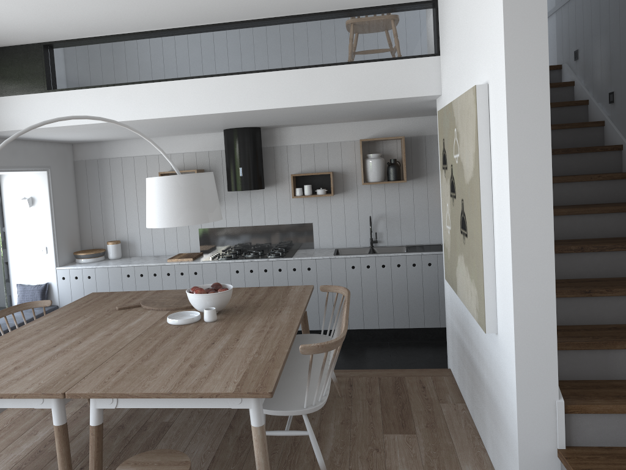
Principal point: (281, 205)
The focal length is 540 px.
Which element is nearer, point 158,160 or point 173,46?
point 173,46

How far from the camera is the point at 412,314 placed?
5500 mm

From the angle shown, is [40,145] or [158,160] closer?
[40,145]

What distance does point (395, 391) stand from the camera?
3963mm

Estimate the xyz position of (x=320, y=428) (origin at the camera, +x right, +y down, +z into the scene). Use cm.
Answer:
(25, 143, 347)

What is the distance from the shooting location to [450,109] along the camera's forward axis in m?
3.32

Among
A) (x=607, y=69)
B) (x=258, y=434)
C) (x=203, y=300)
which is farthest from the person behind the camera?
(x=607, y=69)

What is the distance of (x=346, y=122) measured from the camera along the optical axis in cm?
602

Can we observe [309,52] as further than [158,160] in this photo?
No

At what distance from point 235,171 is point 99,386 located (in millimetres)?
3593

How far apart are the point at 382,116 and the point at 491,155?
3051 millimetres

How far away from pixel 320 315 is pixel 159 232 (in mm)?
2180

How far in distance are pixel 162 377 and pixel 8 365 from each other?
0.93 metres

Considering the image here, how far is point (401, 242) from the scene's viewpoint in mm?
6021

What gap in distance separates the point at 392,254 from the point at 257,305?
7.13 feet

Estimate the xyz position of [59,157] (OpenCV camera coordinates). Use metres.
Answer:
(-2.56, -0.56, 6.21)

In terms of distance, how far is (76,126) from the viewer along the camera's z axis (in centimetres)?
457

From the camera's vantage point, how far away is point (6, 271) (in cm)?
609

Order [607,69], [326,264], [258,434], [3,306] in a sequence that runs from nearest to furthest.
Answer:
[258,434] → [607,69] → [326,264] → [3,306]

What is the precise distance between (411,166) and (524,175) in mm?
3672

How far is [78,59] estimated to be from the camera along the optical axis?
449cm

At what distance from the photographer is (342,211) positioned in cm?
609

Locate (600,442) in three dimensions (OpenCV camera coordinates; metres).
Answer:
(1.40, 1.04, 2.36)
